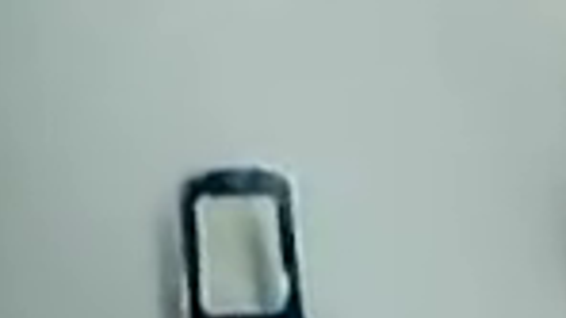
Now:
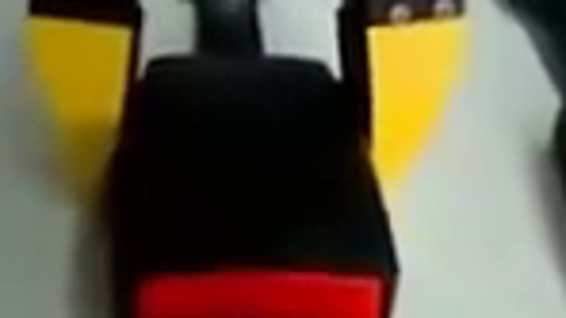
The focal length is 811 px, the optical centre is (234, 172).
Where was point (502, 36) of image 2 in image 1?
out of view
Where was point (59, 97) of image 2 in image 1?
out of view
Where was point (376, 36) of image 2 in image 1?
out of view
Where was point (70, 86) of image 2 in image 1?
out of view
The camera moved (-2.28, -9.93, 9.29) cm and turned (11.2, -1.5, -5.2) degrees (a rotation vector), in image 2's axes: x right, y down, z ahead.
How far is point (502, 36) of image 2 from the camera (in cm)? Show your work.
Same point in image 1: out of view, so can't triangulate
Depth ≈ 23.4 cm
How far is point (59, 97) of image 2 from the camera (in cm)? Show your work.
Same point in image 1: out of view, so can't triangulate
Depth ≈ 16.1 cm
